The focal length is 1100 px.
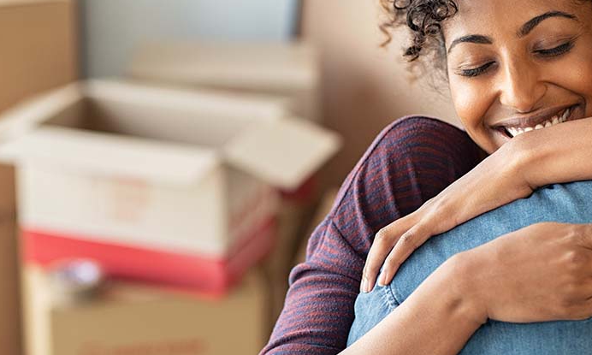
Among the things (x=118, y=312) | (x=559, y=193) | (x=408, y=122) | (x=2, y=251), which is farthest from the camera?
(x=2, y=251)

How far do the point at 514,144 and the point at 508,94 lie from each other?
13cm

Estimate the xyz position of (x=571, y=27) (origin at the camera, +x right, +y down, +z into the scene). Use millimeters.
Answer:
(259, -140, 1032)

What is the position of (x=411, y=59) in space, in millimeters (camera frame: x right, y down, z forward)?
(120, -124, 1150)

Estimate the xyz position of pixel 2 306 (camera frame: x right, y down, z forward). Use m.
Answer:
(-0.75, 0.33, 2.81)

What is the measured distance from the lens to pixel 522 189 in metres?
0.88

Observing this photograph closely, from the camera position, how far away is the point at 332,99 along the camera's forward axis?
271 centimetres

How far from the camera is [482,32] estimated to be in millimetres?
1045

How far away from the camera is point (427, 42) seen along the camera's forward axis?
115 centimetres

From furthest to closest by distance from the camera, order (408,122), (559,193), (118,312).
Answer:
(118,312)
(408,122)
(559,193)

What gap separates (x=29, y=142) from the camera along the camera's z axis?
2241mm

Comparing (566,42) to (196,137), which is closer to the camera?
(566,42)

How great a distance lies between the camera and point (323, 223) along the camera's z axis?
1.05 m

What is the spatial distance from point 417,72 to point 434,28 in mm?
394

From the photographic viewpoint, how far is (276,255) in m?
2.54

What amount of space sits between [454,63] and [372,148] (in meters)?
0.12

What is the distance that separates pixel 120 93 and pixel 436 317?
1.82m

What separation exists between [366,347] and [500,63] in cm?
34

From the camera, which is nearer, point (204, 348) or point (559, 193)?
point (559, 193)

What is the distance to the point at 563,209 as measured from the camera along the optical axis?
0.82 m

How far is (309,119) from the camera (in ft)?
8.51

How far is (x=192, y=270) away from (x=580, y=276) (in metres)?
1.62

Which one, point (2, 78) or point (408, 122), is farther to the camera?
point (2, 78)
